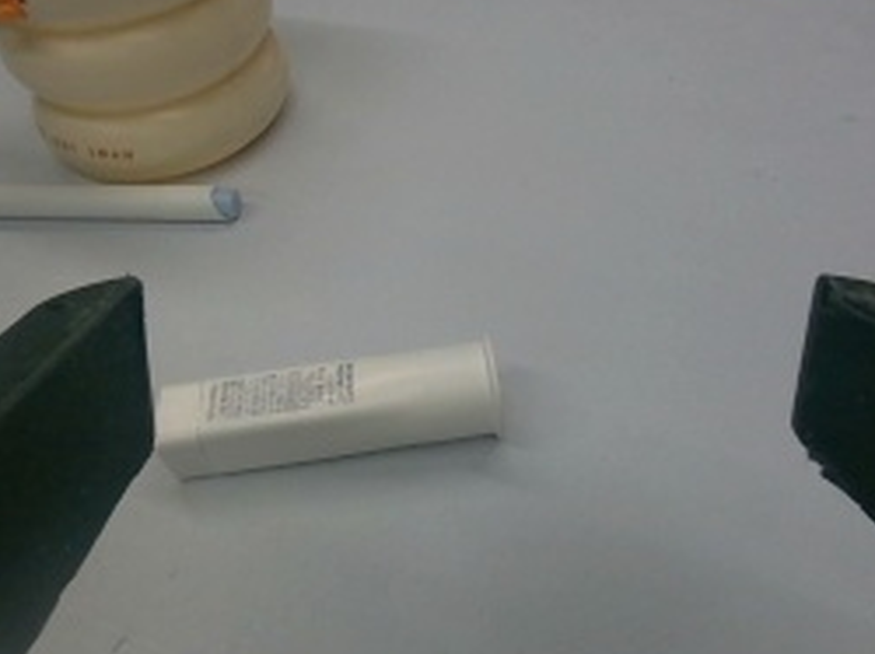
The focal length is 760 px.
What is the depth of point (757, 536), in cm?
17.8
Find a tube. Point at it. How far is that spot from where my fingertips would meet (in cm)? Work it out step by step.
Where the fingertips would meet: pixel (461, 308), depth ≈ 11.2 cm
Tube: pixel (330, 407), depth ≈ 18.9 cm
Forward = object depth - fingertip depth = 18.9 - 11.2 = 7.7 cm
Right of the fingertips ≈ -2.6 cm
Down from the fingertips ≈ 2.9 cm
Distance = √(forward² + right² + down²) = √(7.7² + (-2.6)² + 2.9²) = 8.6 cm
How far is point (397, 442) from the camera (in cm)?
19.5
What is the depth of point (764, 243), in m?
0.24
